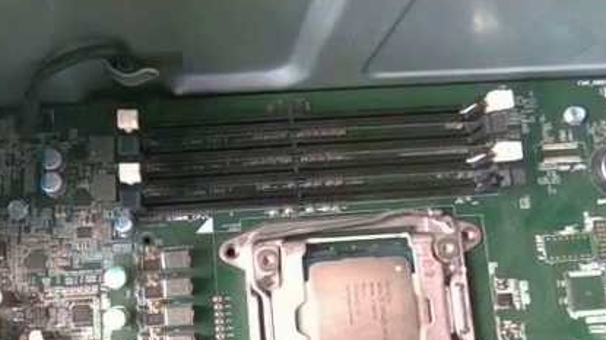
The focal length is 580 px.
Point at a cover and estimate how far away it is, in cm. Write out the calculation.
Pixel: (459, 320)
Opposite edges: (250, 338), (471, 319)
Span in pixels = √((471 - 250)² + (338 - 319)²) = 222 px
True span ≈ 8.4 cm
Distance from the camera = focal length × true span / span in pixels = 580 × 8.4 / 222 = 21.9 cm
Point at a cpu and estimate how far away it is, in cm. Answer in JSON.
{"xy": [371, 314], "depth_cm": 21.4}
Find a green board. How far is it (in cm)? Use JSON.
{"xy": [583, 286], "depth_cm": 22.6}
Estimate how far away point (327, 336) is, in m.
0.213
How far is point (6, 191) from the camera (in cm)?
22.6
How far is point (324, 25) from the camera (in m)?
0.188
